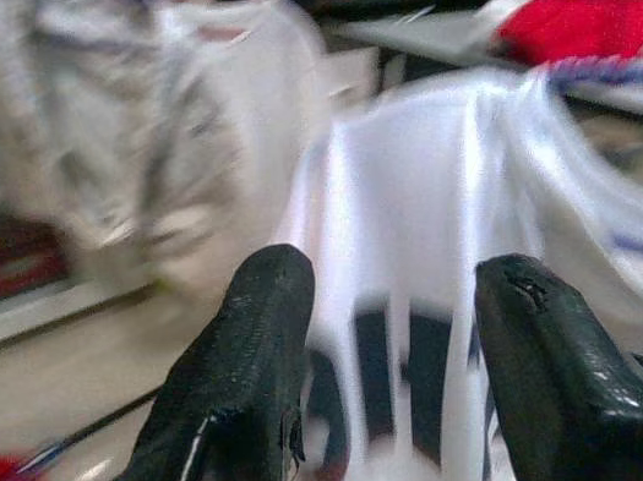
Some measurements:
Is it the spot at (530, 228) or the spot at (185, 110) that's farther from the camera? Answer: the spot at (185, 110)
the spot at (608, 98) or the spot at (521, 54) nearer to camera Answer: the spot at (608, 98)
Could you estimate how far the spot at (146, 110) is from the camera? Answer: about 61.8 centimetres
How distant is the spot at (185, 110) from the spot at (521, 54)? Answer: about 44.6 centimetres
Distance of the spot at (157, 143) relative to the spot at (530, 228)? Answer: about 54.3 centimetres
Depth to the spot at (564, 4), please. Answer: about 65.5 centimetres
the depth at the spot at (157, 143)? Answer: about 65.1 centimetres
